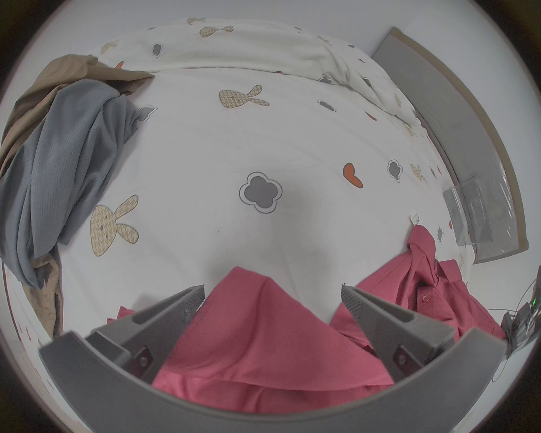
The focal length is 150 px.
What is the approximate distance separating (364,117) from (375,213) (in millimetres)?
264

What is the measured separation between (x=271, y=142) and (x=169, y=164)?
0.434ft

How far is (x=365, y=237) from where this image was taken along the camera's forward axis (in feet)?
0.58

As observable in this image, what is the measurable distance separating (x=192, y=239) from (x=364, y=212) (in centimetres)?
21.9

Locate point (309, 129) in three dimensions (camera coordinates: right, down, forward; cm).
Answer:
(6.2, -14.2, 21.0)

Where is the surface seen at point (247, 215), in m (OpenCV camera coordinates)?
(-0.024, -0.002, 0.150)

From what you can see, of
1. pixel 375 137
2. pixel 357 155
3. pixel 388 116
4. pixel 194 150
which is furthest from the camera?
pixel 388 116

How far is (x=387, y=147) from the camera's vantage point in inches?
10.29

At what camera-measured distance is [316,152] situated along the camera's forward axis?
0.20 m

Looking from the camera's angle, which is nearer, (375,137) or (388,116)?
(375,137)

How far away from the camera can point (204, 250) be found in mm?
131

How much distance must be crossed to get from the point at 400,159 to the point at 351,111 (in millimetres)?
164

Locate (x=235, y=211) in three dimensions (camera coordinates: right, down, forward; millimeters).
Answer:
(-36, -6, 148)

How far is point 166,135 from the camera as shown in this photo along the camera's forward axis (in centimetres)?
15.4

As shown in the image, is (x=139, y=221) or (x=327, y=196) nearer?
(x=139, y=221)

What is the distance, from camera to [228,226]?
142 mm

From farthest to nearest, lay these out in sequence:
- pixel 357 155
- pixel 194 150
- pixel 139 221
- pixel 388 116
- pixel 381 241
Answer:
1. pixel 388 116
2. pixel 357 155
3. pixel 381 241
4. pixel 194 150
5. pixel 139 221

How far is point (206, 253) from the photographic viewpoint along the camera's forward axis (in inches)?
5.13

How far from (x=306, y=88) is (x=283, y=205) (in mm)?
297

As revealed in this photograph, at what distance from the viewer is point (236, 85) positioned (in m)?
0.21

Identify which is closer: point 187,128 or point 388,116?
point 187,128

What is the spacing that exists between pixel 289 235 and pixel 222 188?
87 millimetres

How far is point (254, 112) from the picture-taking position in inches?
7.68
